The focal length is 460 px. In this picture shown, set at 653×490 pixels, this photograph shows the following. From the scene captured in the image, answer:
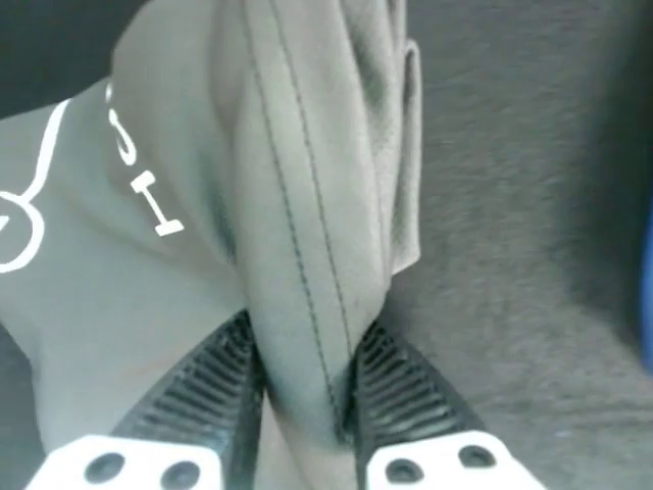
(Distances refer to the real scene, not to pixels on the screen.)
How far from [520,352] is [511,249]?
4.1 centimetres

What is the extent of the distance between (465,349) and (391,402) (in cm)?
10.2

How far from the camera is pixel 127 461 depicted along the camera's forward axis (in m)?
0.067

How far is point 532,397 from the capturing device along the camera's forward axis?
179mm

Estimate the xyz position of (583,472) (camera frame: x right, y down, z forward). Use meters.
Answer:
(0.096, 0.091, 0.185)

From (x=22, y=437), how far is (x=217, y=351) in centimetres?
15.7

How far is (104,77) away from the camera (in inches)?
6.10

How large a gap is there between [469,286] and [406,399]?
0.095 m

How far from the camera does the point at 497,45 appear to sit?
15.2 centimetres

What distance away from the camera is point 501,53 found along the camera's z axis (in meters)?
0.153

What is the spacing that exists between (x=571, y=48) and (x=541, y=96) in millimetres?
17

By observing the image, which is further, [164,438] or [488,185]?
[488,185]

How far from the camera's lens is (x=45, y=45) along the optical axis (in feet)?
0.527

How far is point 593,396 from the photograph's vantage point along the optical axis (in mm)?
178

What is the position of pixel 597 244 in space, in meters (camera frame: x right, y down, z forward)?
(0.090, 0.000, 0.165)

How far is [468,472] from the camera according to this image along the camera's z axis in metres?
0.068

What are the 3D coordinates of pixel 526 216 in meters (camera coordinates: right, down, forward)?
(0.065, -0.010, 0.164)

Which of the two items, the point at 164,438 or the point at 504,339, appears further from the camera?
the point at 504,339

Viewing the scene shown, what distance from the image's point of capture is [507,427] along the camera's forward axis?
0.183 metres

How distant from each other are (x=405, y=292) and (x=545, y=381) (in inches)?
2.53
